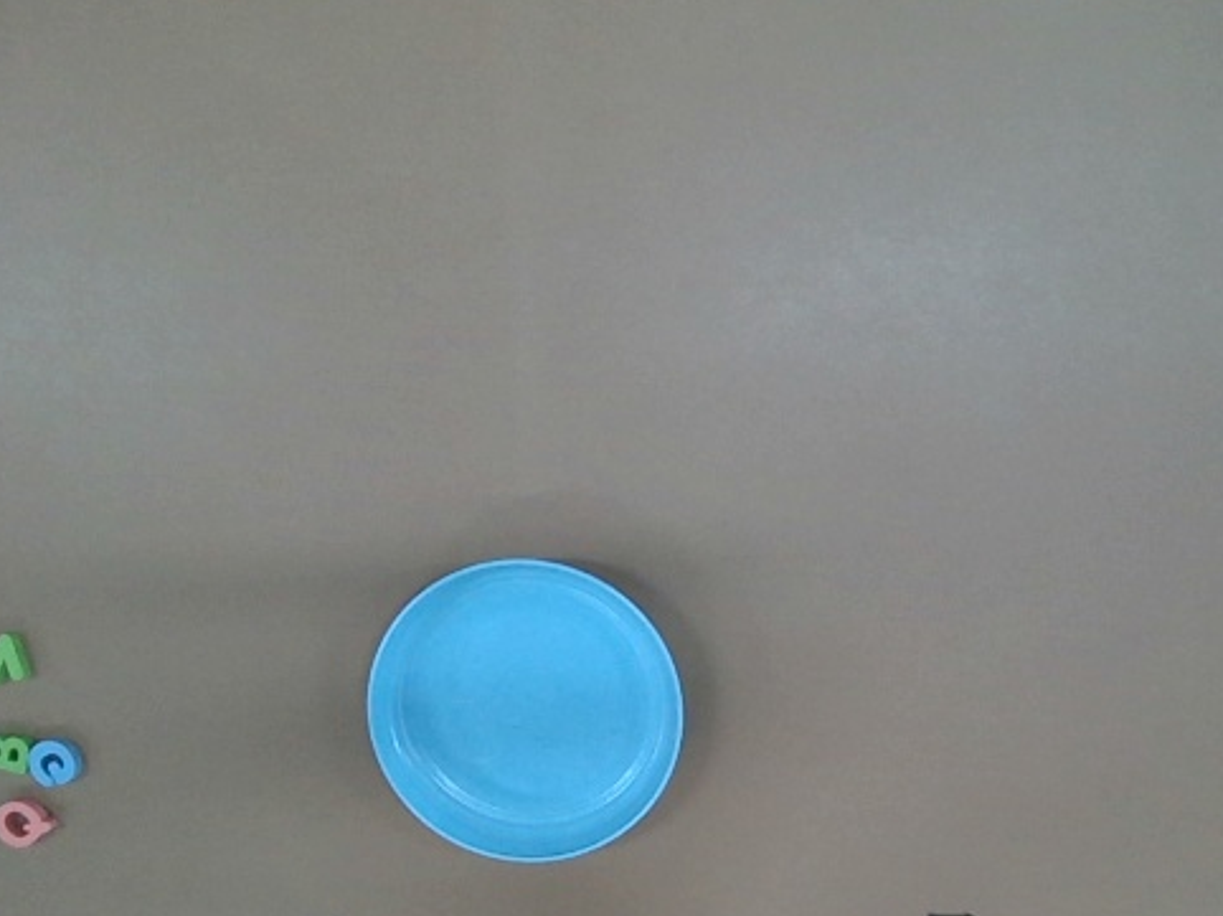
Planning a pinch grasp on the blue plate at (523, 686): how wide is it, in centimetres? 19.6cm.
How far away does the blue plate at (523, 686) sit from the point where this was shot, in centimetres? 63.2cm.
